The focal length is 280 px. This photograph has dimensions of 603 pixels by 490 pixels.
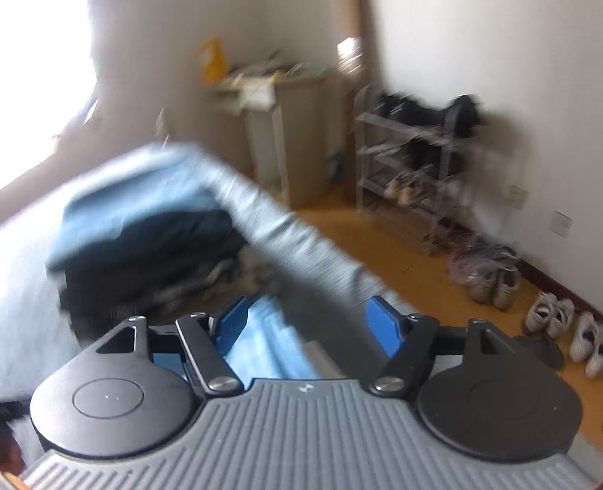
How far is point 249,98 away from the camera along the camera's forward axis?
1249 mm

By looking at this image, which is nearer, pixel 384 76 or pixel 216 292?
pixel 216 292

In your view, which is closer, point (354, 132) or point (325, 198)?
point (354, 132)

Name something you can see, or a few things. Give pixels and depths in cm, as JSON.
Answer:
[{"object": "desk", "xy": [271, 124], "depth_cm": 129.9}, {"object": "shoe rack", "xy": [411, 162], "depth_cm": 103.9}]

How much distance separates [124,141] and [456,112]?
1793 mm

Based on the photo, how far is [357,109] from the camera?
121.1 centimetres

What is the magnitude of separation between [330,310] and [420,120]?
891 millimetres

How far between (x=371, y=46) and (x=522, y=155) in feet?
2.779

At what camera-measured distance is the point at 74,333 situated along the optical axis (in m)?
0.232

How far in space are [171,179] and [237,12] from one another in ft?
5.974

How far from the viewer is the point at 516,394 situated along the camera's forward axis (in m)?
0.043

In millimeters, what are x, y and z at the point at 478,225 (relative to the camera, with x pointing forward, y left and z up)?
(1112, -781, 53)

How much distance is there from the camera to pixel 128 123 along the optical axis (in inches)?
55.60

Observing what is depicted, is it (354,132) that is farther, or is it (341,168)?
(341,168)

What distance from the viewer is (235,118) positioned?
5.772 ft

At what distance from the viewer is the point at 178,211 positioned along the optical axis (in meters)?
0.272

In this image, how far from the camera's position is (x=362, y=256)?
1.228 m

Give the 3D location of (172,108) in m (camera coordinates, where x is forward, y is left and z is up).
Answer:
(1.525, 0.860, 0.821)
